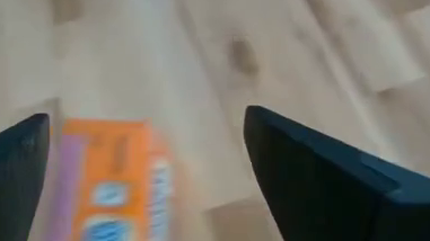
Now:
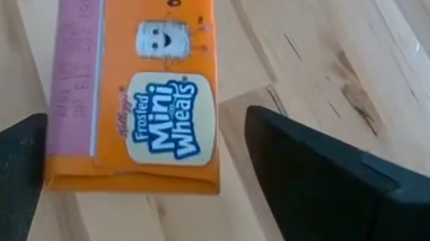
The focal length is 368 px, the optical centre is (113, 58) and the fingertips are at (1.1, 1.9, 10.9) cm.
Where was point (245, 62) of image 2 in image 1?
[235, 174]
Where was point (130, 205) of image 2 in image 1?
out of view
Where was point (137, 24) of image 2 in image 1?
[97, 183]
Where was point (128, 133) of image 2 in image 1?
out of view
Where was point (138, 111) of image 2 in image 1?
[91, 238]
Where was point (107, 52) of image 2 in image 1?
[74, 199]
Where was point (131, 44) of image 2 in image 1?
[92, 196]
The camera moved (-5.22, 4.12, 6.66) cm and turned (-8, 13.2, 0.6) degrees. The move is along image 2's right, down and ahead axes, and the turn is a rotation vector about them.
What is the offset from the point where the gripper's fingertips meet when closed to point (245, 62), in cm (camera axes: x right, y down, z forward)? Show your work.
Match in image 1: (235, 174)
Lens distortion: small
With the camera's turn undone = (235, 174) rotated by (8, -13.2, -0.6) degrees = (144, 115)
Shift in x = 144 − 245 = -101 px
Pixels from centre = 144 − 113 = 31 px
Depth = (focal length × move right − pixels from centre × move ahead) ÷ shift = (368 × (-5.22) − 31 × 6.66) ÷ (-101) = (-1920.96 − 206.46) ÷ (-101) = -2127.42 ÷ (-101) = 21.1 cm
Right of the camera = (x − centre x) × depth ÷ focal length = (245 − 113) × 21.1 ÷ 368 = 7.6 cm
Down from the camera = (y − centre y) × depth ÷ focal length = (62 − 58) × 21.1 ÷ 368 = 0.2 cm
Offset = (right, down, depth) − fingertips = (7.6, 0.2, 21.1) − (1.1, 1.9, 10.9) = (6.5, -1.7, 10.2) cm
Is that point where the fingertips would close? no
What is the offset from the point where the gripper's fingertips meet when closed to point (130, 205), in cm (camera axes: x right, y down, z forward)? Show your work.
Match in image 1: out of view, so can't triangulate
Depth by eye ≈ 20.0 cm
Right of the camera = (x − centre x) × depth ÷ focal length = (130 − 113) × 20.0 ÷ 368 = 0.9 cm
Down from the camera = (y − centre y) × depth ÷ focal length = (205 − 58) × 20.0 ÷ 368 = 8.0 cm
Offset = (right, down, depth) − fingertips = (0.9, 8.0, 20.0) − (1.1, 1.9, 10.9) = (-0.2, 6.1, 9.1) cm
Is that point where the fingertips would close? no
